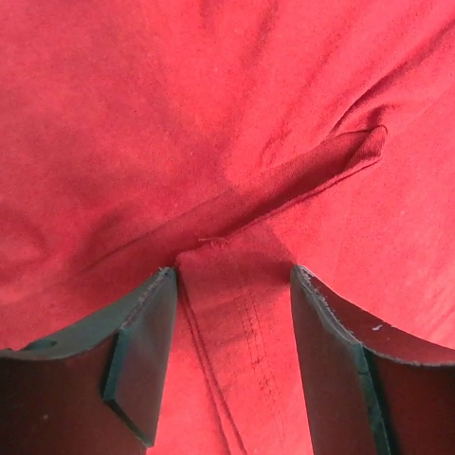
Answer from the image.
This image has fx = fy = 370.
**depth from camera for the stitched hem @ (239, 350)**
Roughly 6.4 in.

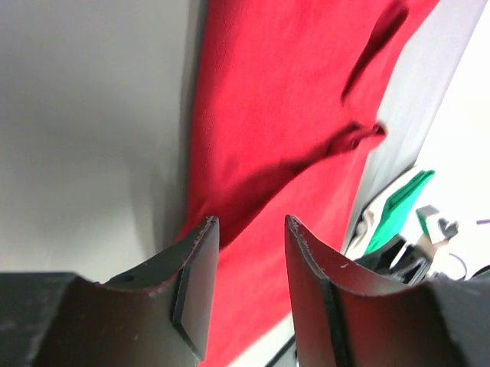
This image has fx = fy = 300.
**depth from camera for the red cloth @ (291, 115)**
Roughly 7.6 in.

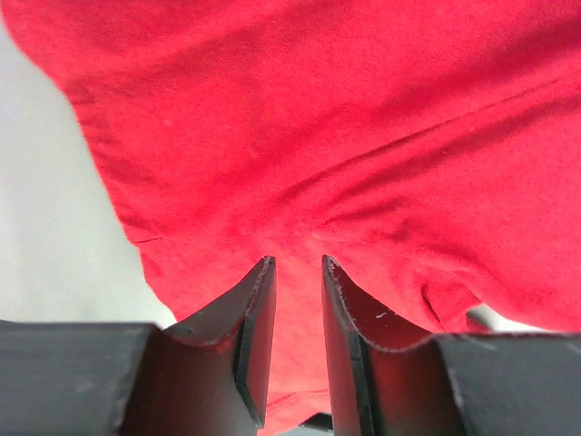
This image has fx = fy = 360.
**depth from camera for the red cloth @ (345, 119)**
Roughly 6.2 in.

